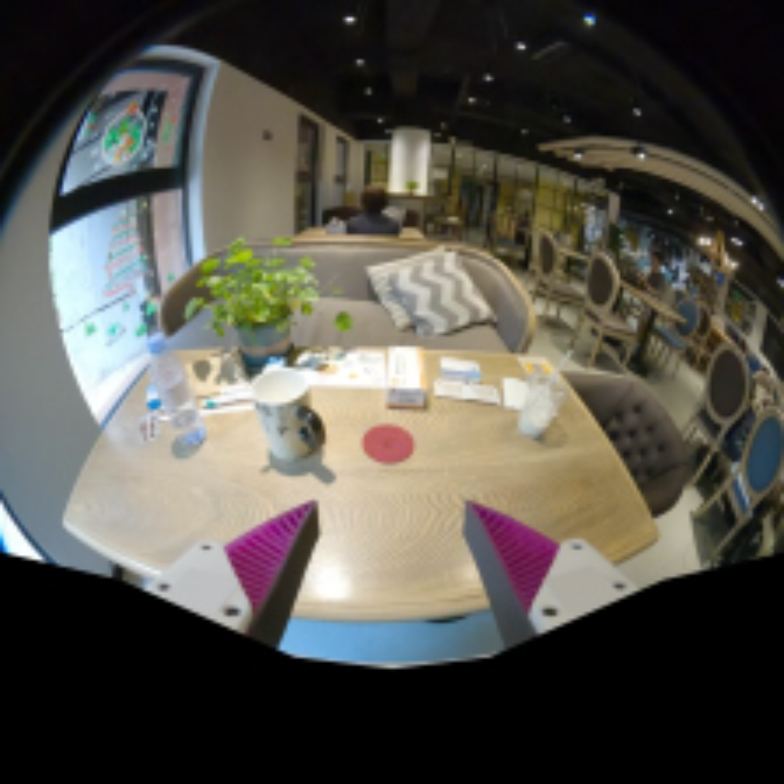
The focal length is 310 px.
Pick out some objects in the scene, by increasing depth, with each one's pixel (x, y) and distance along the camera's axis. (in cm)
1. clear plastic bottle: [169, 376]; 38.5 cm
2. white ceramic mug: [292, 428]; 42.9 cm
3. clear glass cup: [544, 400]; 51.3 cm
4. red round coaster: [386, 442]; 52.6 cm
5. potted green plant: [260, 299]; 56.7 cm
6. white paper card: [516, 390]; 67.8 cm
7. white paper card: [355, 369]; 70.2 cm
8. zigzag patterned pillow: [439, 295]; 135.0 cm
9. zigzag patterned pillow: [379, 274]; 144.9 cm
10. gray sofa: [341, 260]; 149.4 cm
11. white cylindrical lamp: [411, 148]; 388.4 cm

